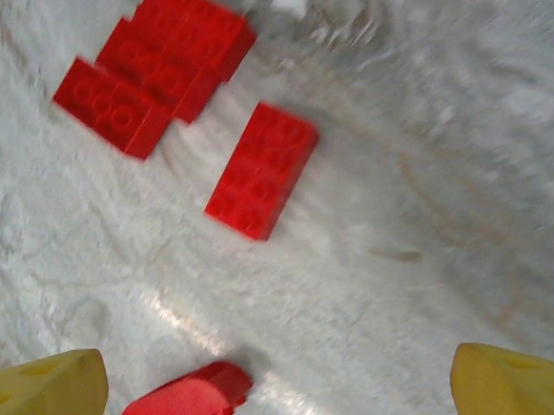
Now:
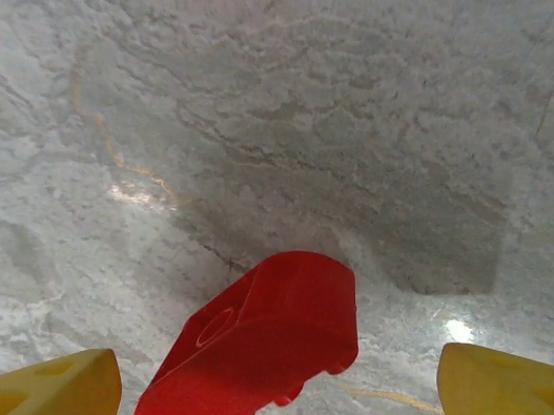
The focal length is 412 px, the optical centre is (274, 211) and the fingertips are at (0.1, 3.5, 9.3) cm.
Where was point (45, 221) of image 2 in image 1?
[118, 306]
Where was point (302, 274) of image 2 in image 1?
[223, 372]
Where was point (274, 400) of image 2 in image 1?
out of view
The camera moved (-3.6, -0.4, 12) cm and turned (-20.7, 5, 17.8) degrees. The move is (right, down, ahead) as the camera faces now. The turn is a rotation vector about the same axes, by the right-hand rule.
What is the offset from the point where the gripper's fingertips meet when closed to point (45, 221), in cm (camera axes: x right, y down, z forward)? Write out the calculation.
In image 1: (118, 306)
Lens distortion: small
Without the rotation = (118, 306) rotated by (20.7, -5, -17.8) degrees = (96, 207)
Disparity in x = 96 - 45 = 51 px
Pixels from centre = 96 - 274 = -178 px
Depth = (focal length * move right - pixels from centre * move ahead) / disparity = (412 * (-3.6) - (-178) * 12) / 51 = (-1483.2 - (-2136)) / 51 = 652.8 / 51 = 12.8 cm
Right of the camera = (x - centre x) * depth / focal length = (45 - 274) * 12.8 / 412 = -7.1 cm
Down from the camera = (y - centre y) * depth / focal length = (221 - 211) * 12.8 / 412 = 0.3 cm
Offset = (right, down, depth) - fingertips = (-7.1, 0.3, 12.8) - (0.1, 3.5, 9.3) = (-7.2, -3.2, 3.5) cm
Between the fingers? no
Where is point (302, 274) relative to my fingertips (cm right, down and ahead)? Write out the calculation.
In image 1: (223, 372)
Lens distortion: small
Without the rotation = (223, 372) rotated by (20.7, -5, -17.8) degrees = (218, 231)
Disparity in x = 218 - 302 = -84 px
Pixels from centre = 218 - 274 = -56 px
Depth = (focal length * move right - pixels from centre * move ahead) / disparity = (412 * (-3.6) - (-56) * 12) / (-84) = (-1483.2 - (-672)) / (-84) = -811.2 / (-84) = 9.7 cm
Right of the camera = (x - centre x) * depth / focal length = (302 - 274) * 9.7 / 412 = 0.7 cm
Down from the camera = (y - centre y) * depth / focal length = (274 - 211) * 9.7 / 412 = 1.5 cm
Offset = (right, down, depth) - fingertips = (0.7, 1.5, 9.7) - (0.1, 3.5, 9.3) = (0.6, -2.0, 0.4) cm
Between the fingers? maybe
